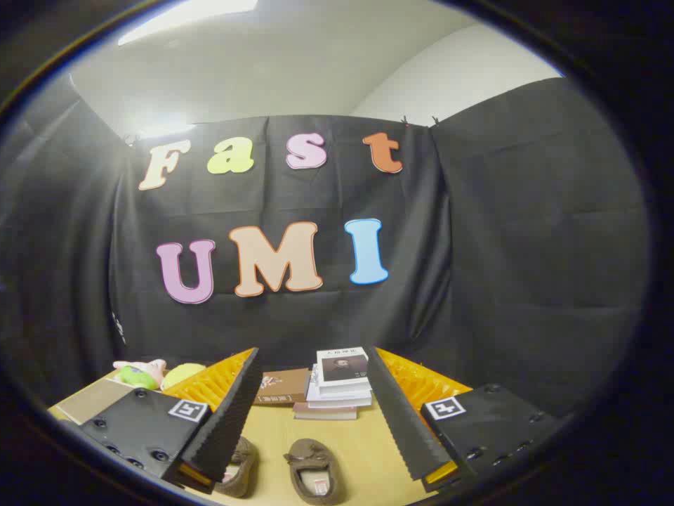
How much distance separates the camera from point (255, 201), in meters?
0.931 meters.
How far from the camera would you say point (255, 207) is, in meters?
0.928 meters.
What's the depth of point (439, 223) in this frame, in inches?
39.6 inches.
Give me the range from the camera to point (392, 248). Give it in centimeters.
98.9 centimeters.
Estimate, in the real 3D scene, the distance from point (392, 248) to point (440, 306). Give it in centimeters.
38.8 centimeters.
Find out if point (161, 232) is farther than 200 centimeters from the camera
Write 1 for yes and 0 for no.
0
